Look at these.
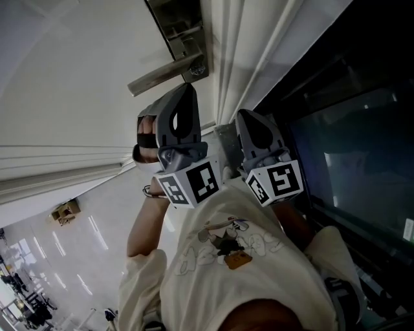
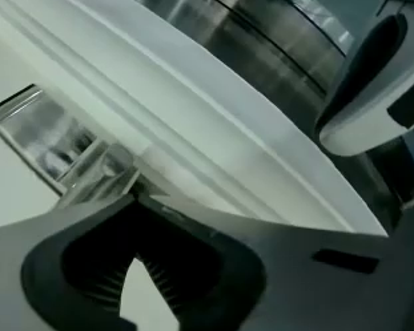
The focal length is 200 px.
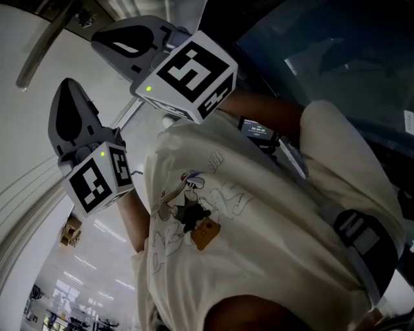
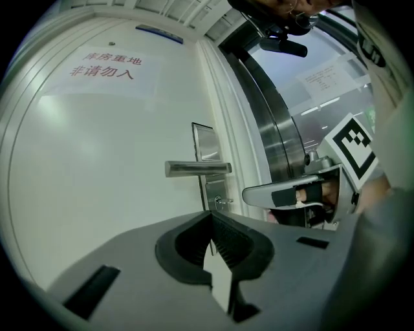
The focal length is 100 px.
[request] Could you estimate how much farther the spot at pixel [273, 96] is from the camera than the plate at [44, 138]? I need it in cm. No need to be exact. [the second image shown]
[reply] 33 cm.
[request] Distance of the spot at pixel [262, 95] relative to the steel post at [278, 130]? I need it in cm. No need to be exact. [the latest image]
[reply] 26 cm.
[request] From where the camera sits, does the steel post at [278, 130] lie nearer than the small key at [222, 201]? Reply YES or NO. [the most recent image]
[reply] NO.
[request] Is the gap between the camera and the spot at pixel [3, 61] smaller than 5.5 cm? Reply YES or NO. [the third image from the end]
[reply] NO.
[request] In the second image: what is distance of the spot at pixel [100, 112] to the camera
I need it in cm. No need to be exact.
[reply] 18 cm.
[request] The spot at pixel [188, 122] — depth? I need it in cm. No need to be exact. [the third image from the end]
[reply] 22 cm.
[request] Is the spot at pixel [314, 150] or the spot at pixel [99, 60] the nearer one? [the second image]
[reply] The spot at pixel [99, 60].
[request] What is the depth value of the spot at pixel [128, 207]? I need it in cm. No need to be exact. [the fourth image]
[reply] 12 cm.
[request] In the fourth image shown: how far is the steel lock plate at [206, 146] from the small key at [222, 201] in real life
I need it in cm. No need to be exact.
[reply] 14 cm.
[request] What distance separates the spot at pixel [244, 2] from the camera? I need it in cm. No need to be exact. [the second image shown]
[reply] 39 cm.
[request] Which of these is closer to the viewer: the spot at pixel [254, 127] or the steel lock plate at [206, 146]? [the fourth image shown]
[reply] The steel lock plate at [206, 146].
